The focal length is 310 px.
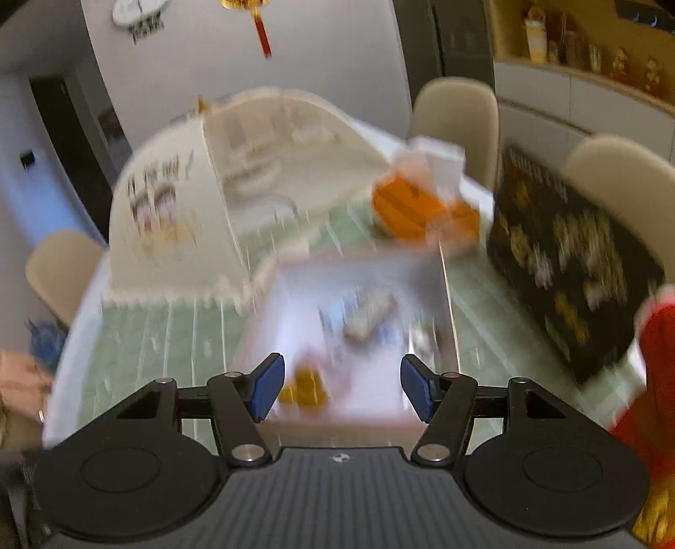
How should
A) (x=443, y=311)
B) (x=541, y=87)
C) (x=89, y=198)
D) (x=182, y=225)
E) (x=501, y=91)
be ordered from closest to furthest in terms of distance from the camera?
(x=443, y=311) → (x=182, y=225) → (x=541, y=87) → (x=501, y=91) → (x=89, y=198)

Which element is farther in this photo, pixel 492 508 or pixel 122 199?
pixel 122 199

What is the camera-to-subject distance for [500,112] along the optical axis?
1085 mm

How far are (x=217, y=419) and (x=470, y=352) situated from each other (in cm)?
28.7

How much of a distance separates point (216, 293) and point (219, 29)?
1.721m

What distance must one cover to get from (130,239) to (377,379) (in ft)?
1.625

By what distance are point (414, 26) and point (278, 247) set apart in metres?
1.722

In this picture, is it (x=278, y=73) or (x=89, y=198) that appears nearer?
(x=278, y=73)

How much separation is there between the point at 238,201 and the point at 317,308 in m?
0.394

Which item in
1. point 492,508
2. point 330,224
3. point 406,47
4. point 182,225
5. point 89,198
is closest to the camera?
point 492,508

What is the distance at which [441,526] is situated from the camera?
37 mm

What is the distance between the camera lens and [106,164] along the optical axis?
3029 mm

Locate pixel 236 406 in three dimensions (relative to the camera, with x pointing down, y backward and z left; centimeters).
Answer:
(3.1, -7.5, 2.7)

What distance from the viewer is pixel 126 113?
1346 mm

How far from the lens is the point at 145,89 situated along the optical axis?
51.48 inches

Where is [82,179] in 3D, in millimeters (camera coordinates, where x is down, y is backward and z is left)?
(-1257, -2632, 3055)

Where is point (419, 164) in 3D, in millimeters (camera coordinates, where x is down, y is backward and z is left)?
(-154, -373, -101)

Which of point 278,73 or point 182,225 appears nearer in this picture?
point 182,225

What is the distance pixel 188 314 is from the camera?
43.8 centimetres

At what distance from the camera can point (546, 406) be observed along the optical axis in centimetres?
6.9

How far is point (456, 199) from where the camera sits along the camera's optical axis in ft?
1.166

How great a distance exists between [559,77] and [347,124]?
2.824 ft

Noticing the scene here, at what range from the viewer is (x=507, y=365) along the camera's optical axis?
0.909 feet
